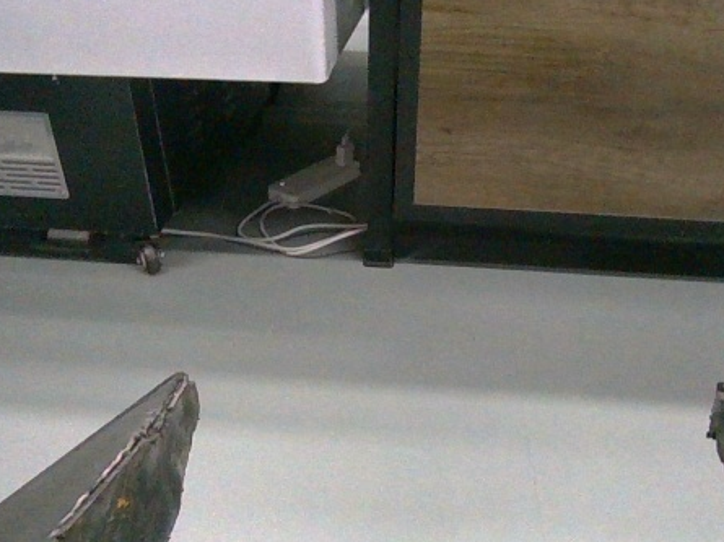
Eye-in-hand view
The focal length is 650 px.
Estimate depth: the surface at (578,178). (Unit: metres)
0.956 metres
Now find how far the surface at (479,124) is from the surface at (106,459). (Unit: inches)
35.6 inches
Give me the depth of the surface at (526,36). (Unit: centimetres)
85.6 centimetres
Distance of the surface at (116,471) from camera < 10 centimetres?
yes
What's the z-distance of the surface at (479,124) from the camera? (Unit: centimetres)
92.8 centimetres
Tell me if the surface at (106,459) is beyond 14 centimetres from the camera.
no
